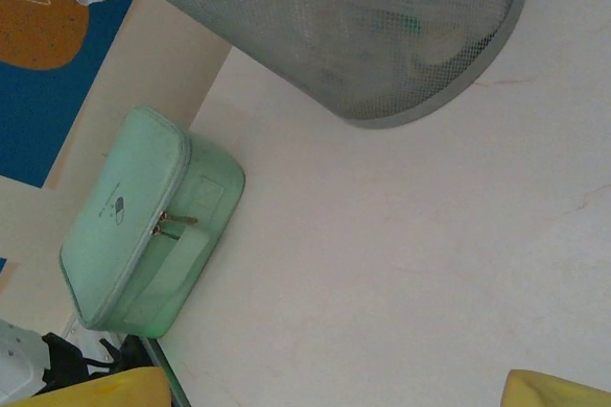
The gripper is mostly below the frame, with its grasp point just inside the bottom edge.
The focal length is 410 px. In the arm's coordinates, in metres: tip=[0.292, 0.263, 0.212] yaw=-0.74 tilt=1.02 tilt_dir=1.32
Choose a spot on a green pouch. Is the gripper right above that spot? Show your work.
Green pouch: pixel (144, 242)
Spot straight below the gripper: (539, 400)
Gap right in the image ~ -0.341 m
Gap up in the image ~ 0.157 m
Image right, in the arm's axes = (cos(yaw), sin(yaw)) = (cos(-0.74), sin(-0.74)) = (0.738, -0.674)
Image up, in the arm's axes = (-sin(yaw), cos(yaw)) = (0.674, 0.738)
Move = gap right * image right + gap up * image up = -0.341 * (0.738, -0.674) + 0.157 * (0.674, 0.738) = (-0.146, 0.346) m
Goal = tip + move = (0.292, 0.263) + (-0.146, 0.346) = (0.146, 0.609) m
Length of the move = sqrt((-0.146)**2 + 0.346**2) = 0.376 m
Lined up (within 0.02 m)? 0.376 >= 0.02, so no
